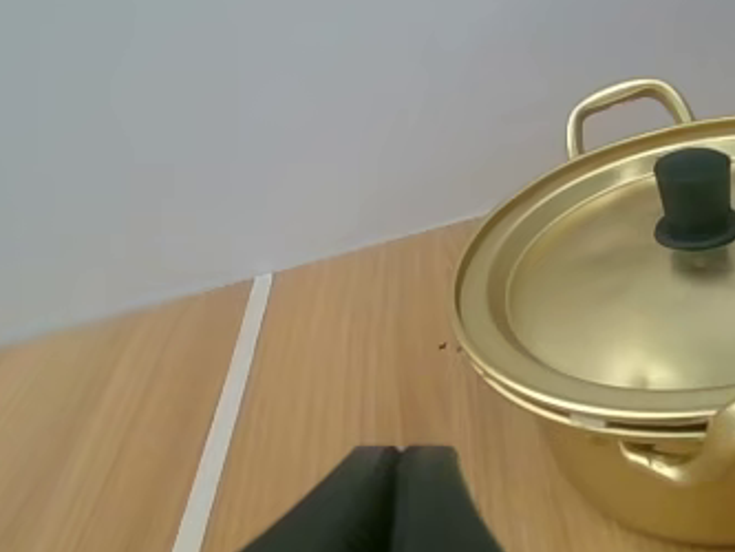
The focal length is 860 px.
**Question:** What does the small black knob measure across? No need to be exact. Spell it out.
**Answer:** Twenty-one millimetres.

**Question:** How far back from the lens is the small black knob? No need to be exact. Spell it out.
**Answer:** Two hundred fifty-eight millimetres.

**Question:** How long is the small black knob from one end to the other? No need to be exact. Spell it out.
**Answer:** Thirty-two millimetres.

